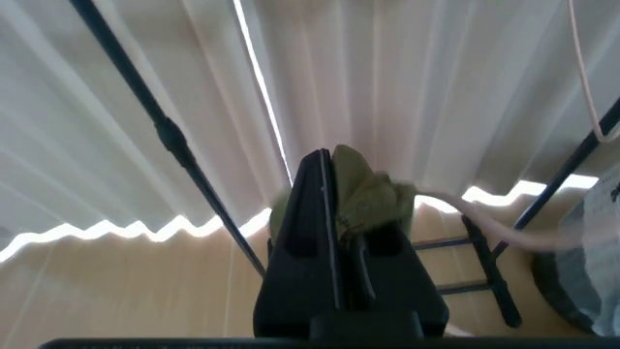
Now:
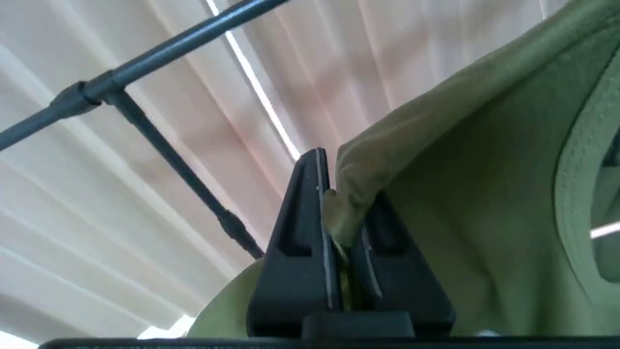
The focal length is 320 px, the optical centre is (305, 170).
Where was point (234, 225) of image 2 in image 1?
[174, 137]
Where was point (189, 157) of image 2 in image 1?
[130, 44]
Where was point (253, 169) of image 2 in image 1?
[206, 78]
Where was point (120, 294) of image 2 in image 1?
[27, 185]
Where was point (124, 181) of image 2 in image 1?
[39, 53]
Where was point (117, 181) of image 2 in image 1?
[29, 51]
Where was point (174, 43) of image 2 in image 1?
out of view
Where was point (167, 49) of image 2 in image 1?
out of view
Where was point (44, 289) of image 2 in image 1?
out of view
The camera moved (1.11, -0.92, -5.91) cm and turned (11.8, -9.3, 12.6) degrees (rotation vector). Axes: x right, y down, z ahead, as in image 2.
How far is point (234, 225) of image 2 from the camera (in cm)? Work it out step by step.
Match in image 1: (174, 137)
Lens distortion: small
Corrected for the turn = (174, 137) rotated by (-11.8, 9.3, -12.6) degrees = (234, 225)
Disparity in x = 234 - 234 = 0 px, too small to triangulate
Depth by eye ≈ 53.9 cm
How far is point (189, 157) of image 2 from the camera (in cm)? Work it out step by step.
Match in image 1: (130, 44)
Lens distortion: small
Corrected for the turn = (130, 44) rotated by (-11.8, 9.3, -12.6) degrees = (185, 152)
Disparity in y = 152 - 157 = -5 px, too small to triangulate
Depth by eye ≈ 78.0 cm
